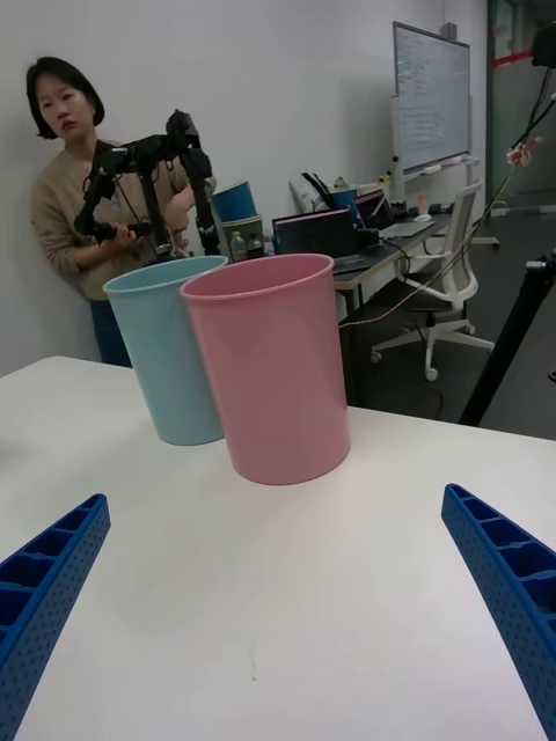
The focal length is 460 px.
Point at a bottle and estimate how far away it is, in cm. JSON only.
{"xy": [238, 248], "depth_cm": 163.8}
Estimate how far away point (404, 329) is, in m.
2.768
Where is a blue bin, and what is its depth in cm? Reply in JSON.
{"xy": [156, 330], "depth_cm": 53.2}
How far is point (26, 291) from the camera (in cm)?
153.9
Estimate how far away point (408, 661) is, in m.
0.301
